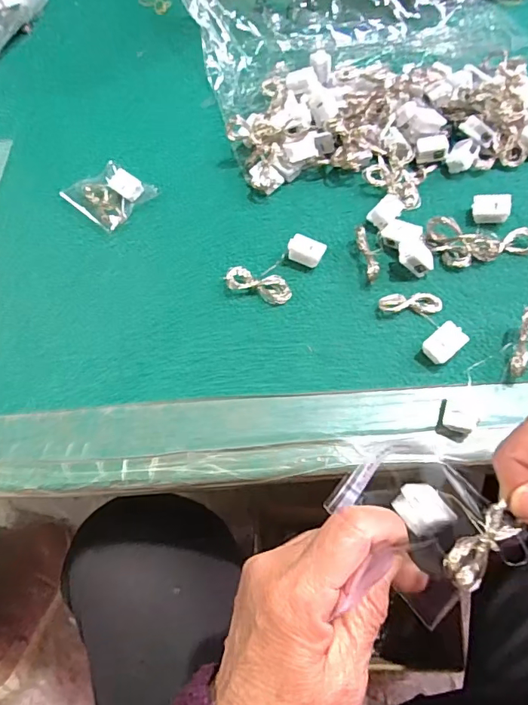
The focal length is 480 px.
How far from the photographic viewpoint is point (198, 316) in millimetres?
376

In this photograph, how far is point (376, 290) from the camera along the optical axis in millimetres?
374

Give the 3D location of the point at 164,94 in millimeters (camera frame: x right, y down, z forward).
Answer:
(-106, -272, 506)

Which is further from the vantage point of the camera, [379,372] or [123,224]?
[123,224]

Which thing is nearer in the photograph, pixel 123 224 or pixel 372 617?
pixel 372 617

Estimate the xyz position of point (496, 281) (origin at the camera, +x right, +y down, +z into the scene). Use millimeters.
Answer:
(181, -55, 371)

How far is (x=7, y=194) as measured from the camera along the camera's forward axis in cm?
44.6

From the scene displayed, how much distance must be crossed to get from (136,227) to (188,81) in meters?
0.202

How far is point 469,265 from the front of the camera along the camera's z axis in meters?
0.377

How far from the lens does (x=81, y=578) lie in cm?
39.1

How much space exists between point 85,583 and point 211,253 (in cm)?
29.0

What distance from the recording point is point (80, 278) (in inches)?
15.77

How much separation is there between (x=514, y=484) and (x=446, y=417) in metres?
0.123

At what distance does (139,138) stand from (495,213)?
0.338m

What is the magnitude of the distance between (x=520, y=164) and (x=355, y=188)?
146 mm

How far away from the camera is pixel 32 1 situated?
57.1 centimetres

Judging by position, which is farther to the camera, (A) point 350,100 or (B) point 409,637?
(B) point 409,637

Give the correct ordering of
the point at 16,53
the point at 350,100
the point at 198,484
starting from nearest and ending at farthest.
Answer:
the point at 198,484
the point at 350,100
the point at 16,53

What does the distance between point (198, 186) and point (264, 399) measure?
0.220m

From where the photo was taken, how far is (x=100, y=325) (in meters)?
0.381

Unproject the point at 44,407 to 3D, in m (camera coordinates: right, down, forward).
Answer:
(-0.161, 0.040, 0.350)

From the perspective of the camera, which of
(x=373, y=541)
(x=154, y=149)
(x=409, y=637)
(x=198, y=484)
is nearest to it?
(x=373, y=541)

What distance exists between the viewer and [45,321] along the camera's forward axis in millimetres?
382
